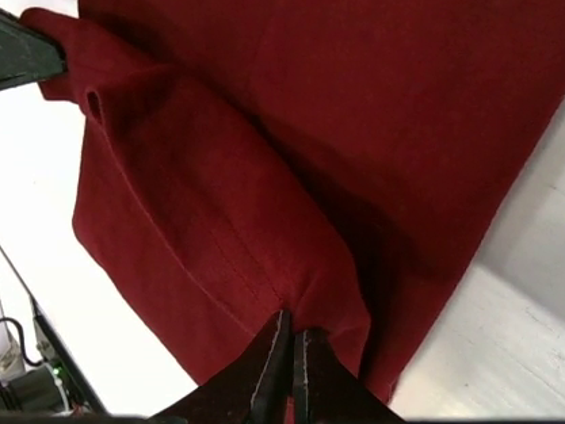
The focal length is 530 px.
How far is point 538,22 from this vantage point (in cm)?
12.2

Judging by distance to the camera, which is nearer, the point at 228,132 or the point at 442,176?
the point at 442,176

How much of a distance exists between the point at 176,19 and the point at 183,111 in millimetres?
65

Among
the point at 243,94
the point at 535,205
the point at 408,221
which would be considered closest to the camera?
the point at 535,205

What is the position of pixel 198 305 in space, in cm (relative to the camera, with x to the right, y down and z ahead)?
(-4.2, 4.7, 26.6)

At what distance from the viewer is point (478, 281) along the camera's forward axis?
0.518ft

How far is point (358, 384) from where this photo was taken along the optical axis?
89mm

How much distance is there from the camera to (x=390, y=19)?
153mm

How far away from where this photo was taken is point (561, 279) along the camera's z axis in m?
0.137

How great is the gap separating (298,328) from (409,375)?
0.268 ft

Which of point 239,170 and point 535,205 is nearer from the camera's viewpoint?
point 535,205

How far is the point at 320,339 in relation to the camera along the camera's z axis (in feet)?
0.382

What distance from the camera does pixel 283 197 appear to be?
17.2 centimetres

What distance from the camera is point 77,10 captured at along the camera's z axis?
0.306 metres

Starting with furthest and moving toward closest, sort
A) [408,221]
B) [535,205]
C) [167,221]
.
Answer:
1. [167,221]
2. [408,221]
3. [535,205]

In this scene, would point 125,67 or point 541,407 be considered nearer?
point 541,407

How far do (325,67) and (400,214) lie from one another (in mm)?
53

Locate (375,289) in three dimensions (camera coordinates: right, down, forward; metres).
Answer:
(0.032, 0.026, 0.178)

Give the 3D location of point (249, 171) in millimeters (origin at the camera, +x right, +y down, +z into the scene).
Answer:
(-11, -13, 180)

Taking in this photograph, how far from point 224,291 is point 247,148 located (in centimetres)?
5.1

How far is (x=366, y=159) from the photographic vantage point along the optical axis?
0.555 ft

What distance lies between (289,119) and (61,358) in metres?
0.561

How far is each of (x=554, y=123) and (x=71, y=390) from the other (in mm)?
638
